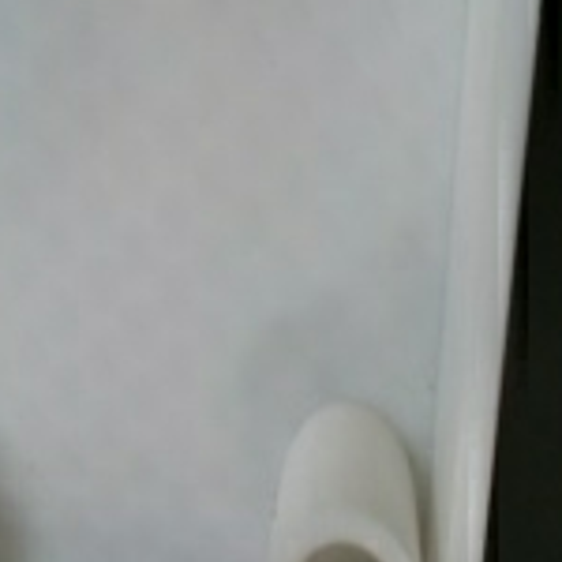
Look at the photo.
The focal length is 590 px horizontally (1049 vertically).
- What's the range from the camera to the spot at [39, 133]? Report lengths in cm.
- 12.9 centimetres or so.
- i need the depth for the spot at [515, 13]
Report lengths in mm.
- I'd say 96 millimetres.
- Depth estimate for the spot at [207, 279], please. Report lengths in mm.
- 131 millimetres.
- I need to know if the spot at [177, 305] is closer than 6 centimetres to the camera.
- nope
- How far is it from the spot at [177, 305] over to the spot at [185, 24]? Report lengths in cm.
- My estimate is 3.4 centimetres.
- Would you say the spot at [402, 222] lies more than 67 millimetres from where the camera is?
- yep
